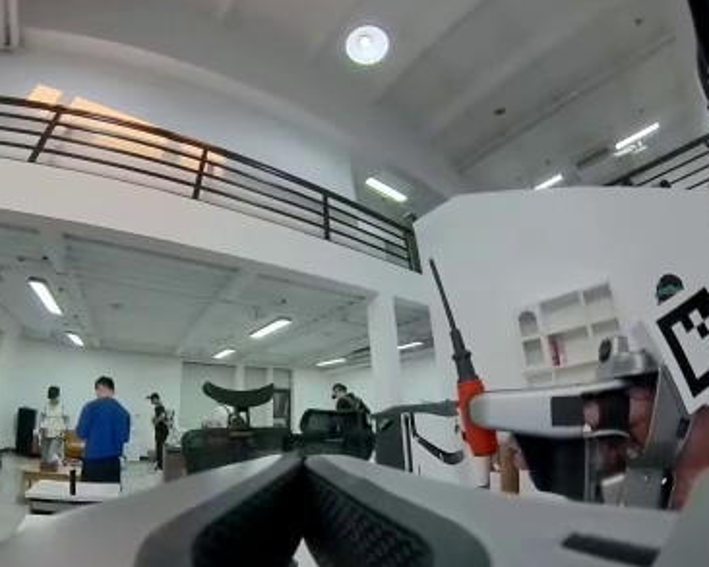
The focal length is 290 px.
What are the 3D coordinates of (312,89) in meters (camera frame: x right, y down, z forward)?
(-0.514, -2.832, 3.888)

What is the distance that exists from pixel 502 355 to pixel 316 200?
268.1 cm

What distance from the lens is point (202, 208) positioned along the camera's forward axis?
2241 millimetres

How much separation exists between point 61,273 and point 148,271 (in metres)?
0.97

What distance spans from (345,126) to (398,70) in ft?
4.20

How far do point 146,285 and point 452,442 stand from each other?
360.2 centimetres

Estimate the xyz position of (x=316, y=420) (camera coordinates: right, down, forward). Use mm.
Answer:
(-182, 715, 1405)

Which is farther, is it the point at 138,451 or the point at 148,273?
the point at 138,451

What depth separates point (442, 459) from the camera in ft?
6.51

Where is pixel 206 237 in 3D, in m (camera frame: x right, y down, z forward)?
(-1.202, -0.408, 2.206)

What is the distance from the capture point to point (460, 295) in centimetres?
358.0

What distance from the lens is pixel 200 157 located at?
255.6 centimetres

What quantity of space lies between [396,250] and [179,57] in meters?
3.88

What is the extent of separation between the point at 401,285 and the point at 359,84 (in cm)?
328.6

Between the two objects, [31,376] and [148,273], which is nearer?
[148,273]

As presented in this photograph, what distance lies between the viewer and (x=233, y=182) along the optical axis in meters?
2.71

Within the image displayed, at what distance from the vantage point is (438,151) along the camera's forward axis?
581.6cm

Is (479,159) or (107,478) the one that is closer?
(107,478)

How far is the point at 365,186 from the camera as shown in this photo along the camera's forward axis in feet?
20.03

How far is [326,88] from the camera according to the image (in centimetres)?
408.8

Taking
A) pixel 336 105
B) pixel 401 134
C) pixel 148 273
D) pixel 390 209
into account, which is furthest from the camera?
pixel 390 209

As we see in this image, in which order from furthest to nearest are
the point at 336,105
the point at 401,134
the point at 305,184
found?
1. the point at 401,134
2. the point at 336,105
3. the point at 305,184

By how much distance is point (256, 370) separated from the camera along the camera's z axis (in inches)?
235.16
